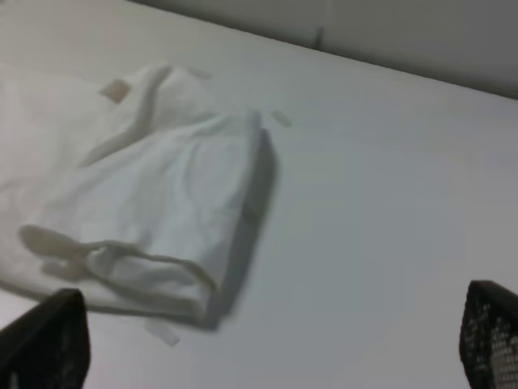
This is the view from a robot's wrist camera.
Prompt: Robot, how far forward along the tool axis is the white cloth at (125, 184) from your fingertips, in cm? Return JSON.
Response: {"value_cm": 27.4}

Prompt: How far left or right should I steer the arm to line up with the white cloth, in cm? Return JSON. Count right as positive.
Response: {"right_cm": -11.1}

